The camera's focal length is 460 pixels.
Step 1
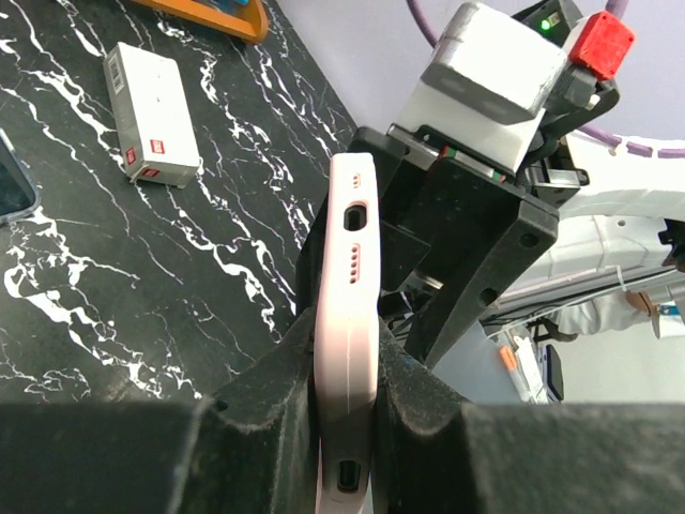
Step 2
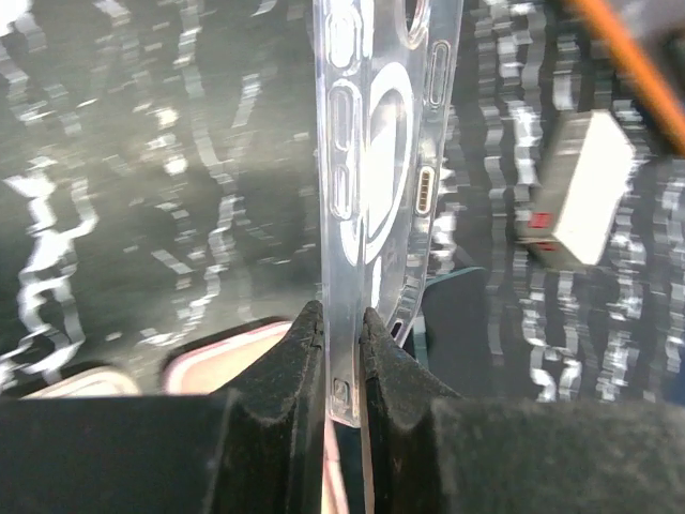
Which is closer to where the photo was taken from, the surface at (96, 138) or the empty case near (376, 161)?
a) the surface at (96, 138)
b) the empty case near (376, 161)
b
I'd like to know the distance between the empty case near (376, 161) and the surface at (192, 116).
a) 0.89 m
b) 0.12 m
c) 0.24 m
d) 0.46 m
b
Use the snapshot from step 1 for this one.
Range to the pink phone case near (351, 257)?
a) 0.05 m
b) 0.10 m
b
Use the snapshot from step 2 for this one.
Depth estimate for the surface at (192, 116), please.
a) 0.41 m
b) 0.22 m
b
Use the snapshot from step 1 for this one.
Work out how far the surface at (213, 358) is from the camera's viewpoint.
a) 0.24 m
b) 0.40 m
b
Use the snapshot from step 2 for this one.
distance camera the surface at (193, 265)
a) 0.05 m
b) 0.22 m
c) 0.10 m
b
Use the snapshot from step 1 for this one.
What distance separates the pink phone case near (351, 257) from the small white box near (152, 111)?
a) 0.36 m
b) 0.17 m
a
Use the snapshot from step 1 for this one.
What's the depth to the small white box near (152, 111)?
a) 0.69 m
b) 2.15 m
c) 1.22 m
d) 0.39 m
d
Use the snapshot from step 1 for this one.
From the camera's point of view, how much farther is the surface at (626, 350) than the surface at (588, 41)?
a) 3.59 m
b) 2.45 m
b
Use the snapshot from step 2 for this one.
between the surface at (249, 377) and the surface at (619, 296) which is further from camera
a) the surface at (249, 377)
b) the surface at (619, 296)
b
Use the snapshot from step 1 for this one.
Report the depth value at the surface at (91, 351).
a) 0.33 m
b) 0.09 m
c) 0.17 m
a
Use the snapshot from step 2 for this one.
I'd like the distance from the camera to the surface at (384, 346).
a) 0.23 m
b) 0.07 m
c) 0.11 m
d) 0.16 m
c
